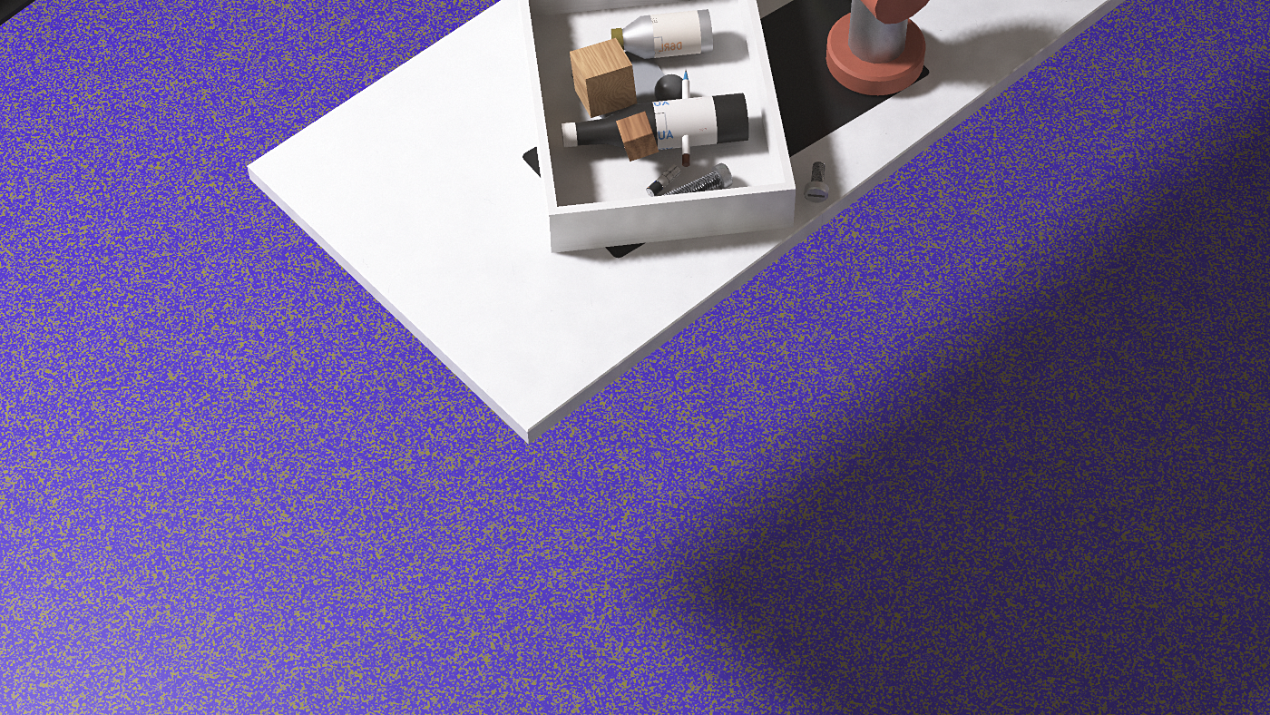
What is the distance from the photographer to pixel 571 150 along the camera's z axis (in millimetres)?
3181

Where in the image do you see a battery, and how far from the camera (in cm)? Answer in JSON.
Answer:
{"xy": [663, 181], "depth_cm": 313.4}

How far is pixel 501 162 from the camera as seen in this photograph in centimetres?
317.4

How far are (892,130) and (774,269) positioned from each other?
95.1 centimetres

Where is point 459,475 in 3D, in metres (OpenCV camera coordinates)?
(-0.272, 0.183, 3.911)

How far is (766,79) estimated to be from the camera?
3151 mm

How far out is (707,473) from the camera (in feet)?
12.826

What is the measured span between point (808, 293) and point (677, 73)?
3.020ft

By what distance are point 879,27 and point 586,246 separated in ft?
1.522

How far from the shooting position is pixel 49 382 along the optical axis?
13.187 feet

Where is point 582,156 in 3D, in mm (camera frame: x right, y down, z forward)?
(-66, -253, 3175)

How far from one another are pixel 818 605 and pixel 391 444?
0.717 metres

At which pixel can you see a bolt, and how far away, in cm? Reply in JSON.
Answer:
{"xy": [816, 184], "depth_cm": 311.0}

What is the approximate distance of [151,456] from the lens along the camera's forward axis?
393.7 centimetres

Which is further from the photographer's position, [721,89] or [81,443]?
[81,443]

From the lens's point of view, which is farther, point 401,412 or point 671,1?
point 401,412

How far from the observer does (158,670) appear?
12.208ft

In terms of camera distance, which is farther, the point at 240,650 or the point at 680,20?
the point at 240,650

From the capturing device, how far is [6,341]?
4.066 metres
